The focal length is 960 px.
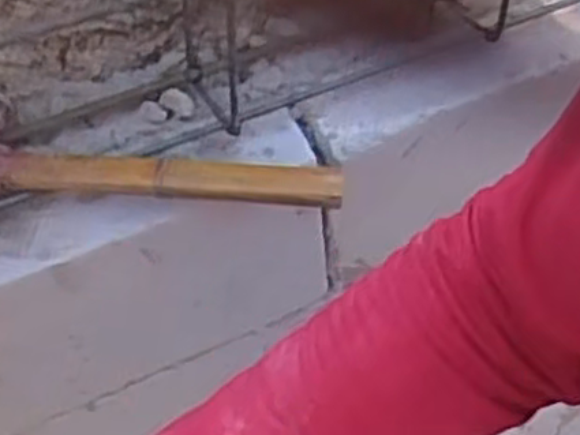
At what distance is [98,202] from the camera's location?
66.8 cm

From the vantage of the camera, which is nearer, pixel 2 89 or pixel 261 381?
pixel 261 381

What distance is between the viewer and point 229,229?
711mm

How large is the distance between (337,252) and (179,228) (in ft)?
0.56

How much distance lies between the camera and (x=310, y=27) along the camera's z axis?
2.437 ft

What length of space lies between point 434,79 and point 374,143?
0.245 ft

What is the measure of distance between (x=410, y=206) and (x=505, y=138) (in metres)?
0.10

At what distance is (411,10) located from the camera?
759 mm

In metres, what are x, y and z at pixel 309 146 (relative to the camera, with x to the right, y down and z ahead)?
(0.014, -0.052, 0.698)

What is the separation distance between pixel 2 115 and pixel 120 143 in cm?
8.3

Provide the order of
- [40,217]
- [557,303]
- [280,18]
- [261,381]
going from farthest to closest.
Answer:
[280,18] → [40,217] → [261,381] → [557,303]

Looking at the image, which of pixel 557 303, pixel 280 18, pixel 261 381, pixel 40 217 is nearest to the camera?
pixel 557 303

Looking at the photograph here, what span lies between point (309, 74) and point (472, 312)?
0.34 metres

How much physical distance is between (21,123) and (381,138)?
0.26 meters

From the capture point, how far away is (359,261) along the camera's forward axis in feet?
2.70

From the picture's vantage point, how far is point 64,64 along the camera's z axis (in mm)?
720

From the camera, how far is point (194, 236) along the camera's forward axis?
699 mm

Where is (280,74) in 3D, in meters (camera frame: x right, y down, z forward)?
(-0.007, -0.110, 0.735)

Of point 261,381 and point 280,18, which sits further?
point 280,18

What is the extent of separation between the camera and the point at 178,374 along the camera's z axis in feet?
2.77

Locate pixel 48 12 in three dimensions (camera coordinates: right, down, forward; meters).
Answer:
(-0.166, -0.142, 0.677)

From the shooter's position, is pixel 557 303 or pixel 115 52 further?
pixel 115 52

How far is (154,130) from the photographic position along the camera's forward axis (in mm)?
716
